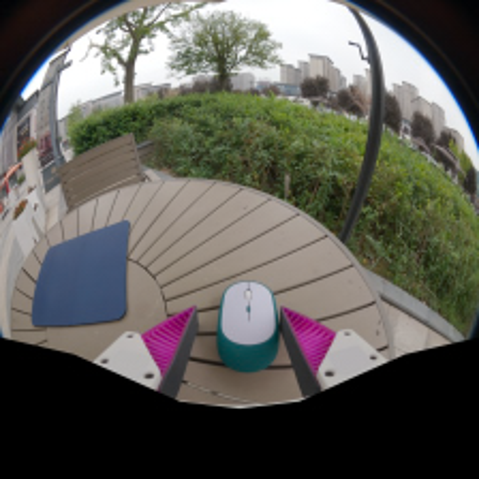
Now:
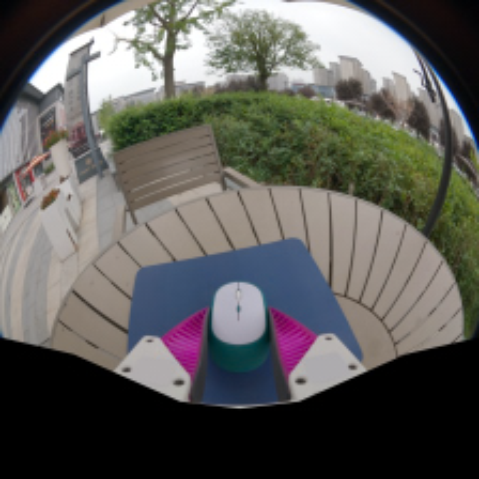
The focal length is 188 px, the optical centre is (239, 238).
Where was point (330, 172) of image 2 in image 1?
[265, 165]
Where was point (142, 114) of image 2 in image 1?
[99, 121]
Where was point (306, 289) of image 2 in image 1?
[112, 254]
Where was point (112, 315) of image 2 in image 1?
[34, 276]
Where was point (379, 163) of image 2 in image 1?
[316, 151]
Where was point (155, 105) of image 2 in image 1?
[111, 112]
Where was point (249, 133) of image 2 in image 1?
[192, 134]
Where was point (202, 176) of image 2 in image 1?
[125, 179]
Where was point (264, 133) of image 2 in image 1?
[208, 133]
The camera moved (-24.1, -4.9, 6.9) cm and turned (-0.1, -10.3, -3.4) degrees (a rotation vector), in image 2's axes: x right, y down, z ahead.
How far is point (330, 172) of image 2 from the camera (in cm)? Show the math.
Same point in image 1: (265, 165)
Lens distortion: too large to triangulate
Depth by eye ≈ 142.0 cm
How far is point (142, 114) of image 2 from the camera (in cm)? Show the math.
Same point in image 1: (99, 121)
Lens distortion: too large to triangulate
Depth by eye ≈ 206.4 cm
